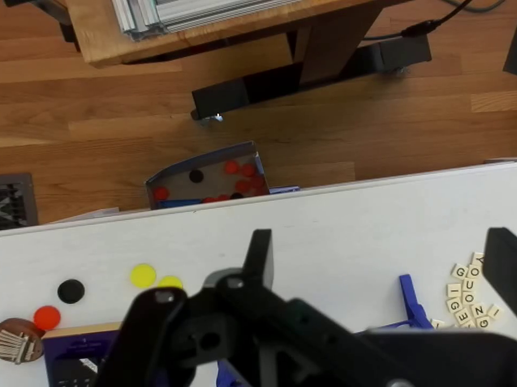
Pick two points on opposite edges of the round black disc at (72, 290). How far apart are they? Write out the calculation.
True size ≈ 3.6 cm
Edge pixels: (59, 297), (83, 285)
Apparent size = √((83 − 59)² + (297 − 285)²) = 27 px
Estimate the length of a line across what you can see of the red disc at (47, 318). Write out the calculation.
True size ≈ 3.4 cm
Edge pixels: (33, 318), (60, 318)
Apparent size = 60 − 33 = 27 px
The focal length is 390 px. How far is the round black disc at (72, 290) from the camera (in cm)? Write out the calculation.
Distance from the camera = focal length × true size / apparent size = 390 × 3.6 / 27 = 52.0 cm
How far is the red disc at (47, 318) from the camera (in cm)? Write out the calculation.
Distance from the camera = focal length × true size / apparent size = 390 × 3.4 / 27 = 49.1 cm
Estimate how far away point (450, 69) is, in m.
1.162
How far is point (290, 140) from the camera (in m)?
1.152
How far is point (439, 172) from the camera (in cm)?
55.1
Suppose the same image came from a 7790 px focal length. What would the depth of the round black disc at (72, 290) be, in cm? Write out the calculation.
Distance from the camera = focal length × true size / apparent size = 7790 × 3.6 / 27 = 1038.7 cm
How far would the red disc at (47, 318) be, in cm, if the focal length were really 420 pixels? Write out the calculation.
Distance from the camera = focal length × true size / apparent size = 420 × 3.4 / 27 = 52.9 cm
